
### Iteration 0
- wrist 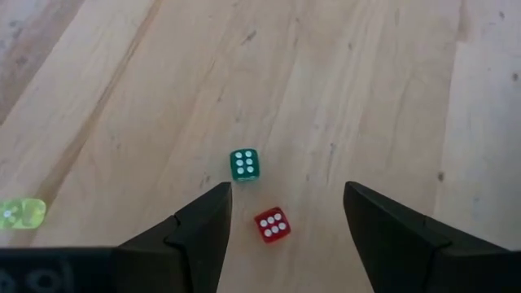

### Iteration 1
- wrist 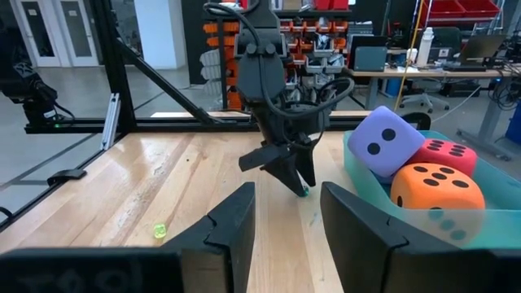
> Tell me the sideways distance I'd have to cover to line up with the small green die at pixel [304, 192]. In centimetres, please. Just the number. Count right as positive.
5.6
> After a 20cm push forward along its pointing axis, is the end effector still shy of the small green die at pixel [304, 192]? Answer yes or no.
Yes.
